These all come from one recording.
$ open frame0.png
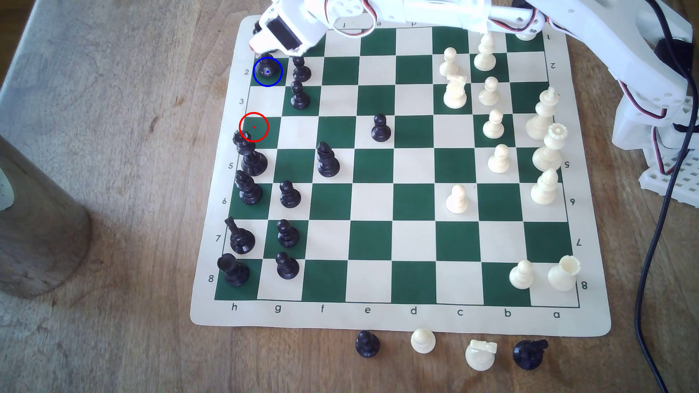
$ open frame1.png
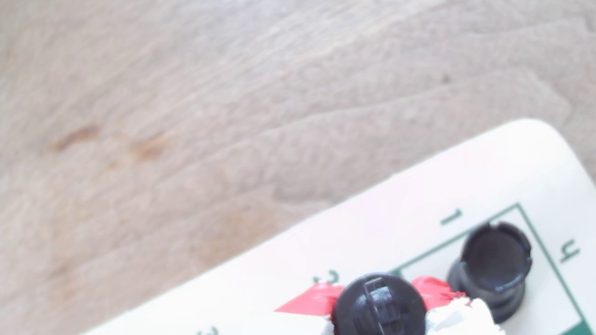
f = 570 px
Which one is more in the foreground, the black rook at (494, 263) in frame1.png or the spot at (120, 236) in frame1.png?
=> The black rook at (494, 263) in frame1.png.
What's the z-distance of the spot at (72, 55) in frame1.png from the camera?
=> About 22.0 centimetres.
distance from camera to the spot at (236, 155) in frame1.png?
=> About 17.9 centimetres.
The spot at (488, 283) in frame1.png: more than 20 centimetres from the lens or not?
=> No.
